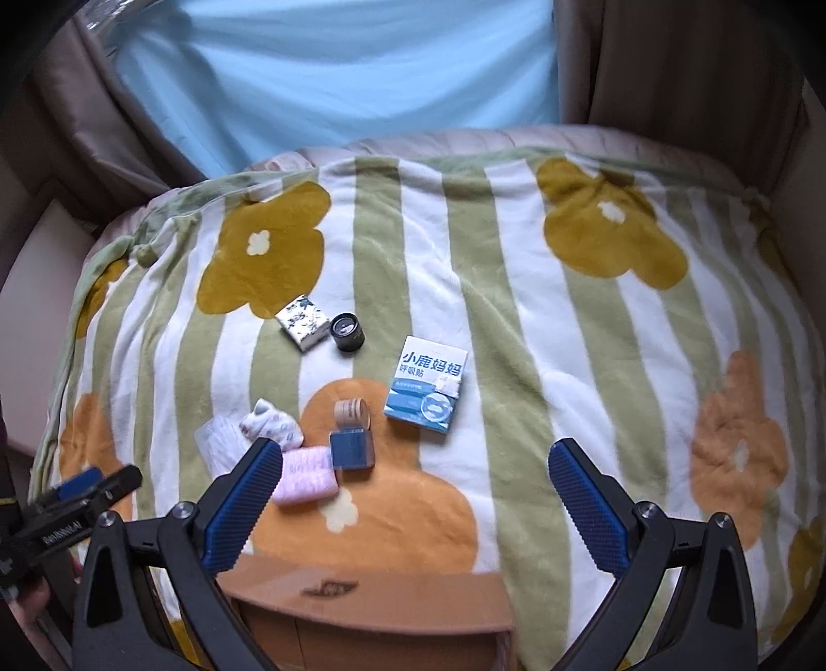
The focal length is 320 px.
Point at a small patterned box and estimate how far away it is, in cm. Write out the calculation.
Position in the image: (302, 320)
Opposite edges: (288, 334), (319, 309)
Apparent size = √((319 - 288)² + (334 - 309)²) = 40 px
Actual size ≈ 4.9 cm
Distance = focal length · actual size / apparent size = 320 · 4.9 / 40 = 39.2 cm
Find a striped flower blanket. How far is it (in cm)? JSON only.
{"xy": [626, 310], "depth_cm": 32.8}
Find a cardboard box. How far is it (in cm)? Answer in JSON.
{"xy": [316, 618], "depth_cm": 16.3}
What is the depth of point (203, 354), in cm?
37.7
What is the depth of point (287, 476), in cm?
29.0
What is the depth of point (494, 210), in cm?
42.6
